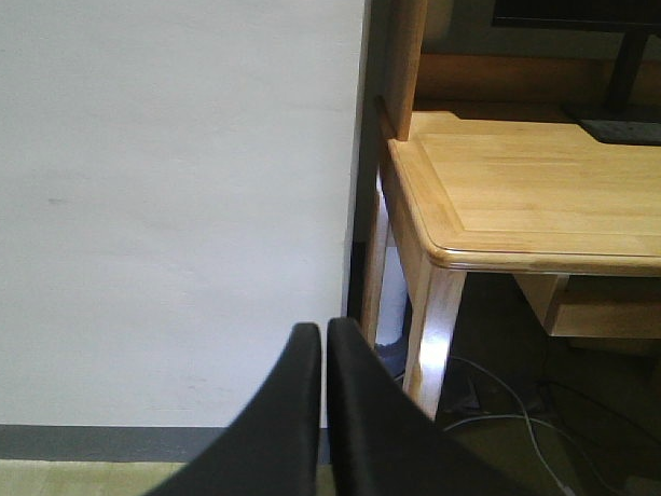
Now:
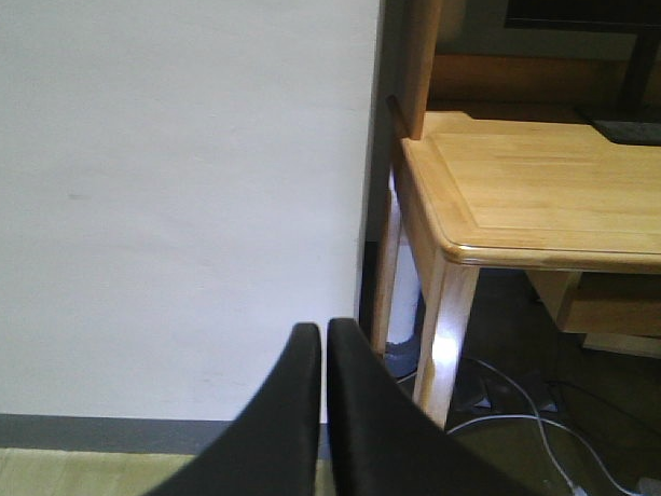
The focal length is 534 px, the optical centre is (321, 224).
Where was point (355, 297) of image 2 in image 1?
[342, 300]
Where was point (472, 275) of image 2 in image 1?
[459, 278]
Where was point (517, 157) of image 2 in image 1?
[503, 158]
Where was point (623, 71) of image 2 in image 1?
[609, 70]
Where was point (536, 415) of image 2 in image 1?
[525, 415]
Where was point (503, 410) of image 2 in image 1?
[491, 410]
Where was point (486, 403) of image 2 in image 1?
[475, 404]
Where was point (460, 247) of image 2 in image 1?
[447, 251]
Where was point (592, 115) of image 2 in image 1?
[579, 115]
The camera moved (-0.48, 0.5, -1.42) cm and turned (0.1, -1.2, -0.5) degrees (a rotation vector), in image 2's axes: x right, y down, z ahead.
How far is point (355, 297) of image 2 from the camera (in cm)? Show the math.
In image 1: (342, 300)
Lens distortion: small
Without the rotation = (342, 300) rotated by (-0.1, 1.2, 0.5) degrees = (353, 301)
Disparity in y = 301 - 297 = 4 px, too small to triangulate
Depth ≈ 94.4 cm
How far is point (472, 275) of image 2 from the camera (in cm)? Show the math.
In image 1: (459, 278)
Lens distortion: small
Without the rotation = (459, 278) rotated by (-0.1, 1.2, 0.5) degrees = (471, 281)
Disparity in y = 281 - 275 = 6 px, too small to triangulate
Depth ≈ 57.3 cm
